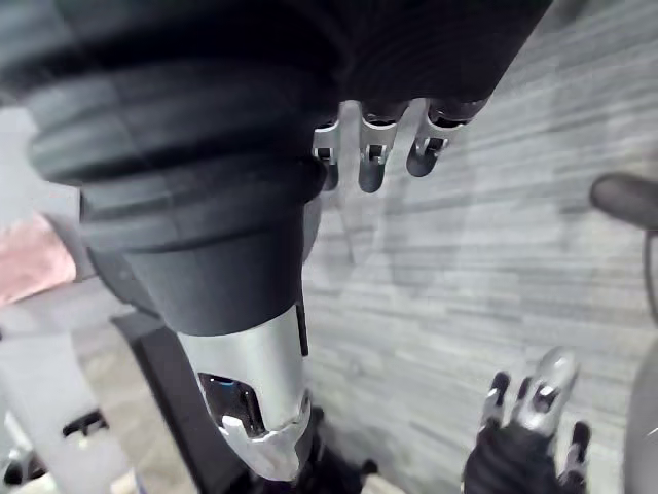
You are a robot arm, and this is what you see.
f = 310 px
Operator: Does pixel [370, 157] lie beyond 20cm of the camera? (Y/N)
Robot: N
Operator: From this vantage point, how far off is pixel [32, 321] (centimeters)? Round it. Number only.
Robot: 105
Operator: I want the depth gap: how far behind pixel [222, 378] is pixel [367, 416] (centimeters)? Round it. Number only.
Robot: 115
Operator: how far pixel [32, 321] from pixel [271, 275]
Give it in centimeters. Round it. Number only.
Robot: 140
Operator: need distance pixel [580, 60] to pixel [222, 378]
Give it in centimeters. Round it. Number only.
Robot: 64
Operator: Is it pixel [580, 60] or pixel [79, 474] that's closer to the camera?
Robot: pixel [580, 60]
Operator: quick q: pixel [271, 275] under 9cm from the cam? (Y/N)
Robot: Y
Operator: Now find how far pixel [370, 157] is from pixel [79, 474]. Give it in centimeters. Round it. Number only.
Robot: 152
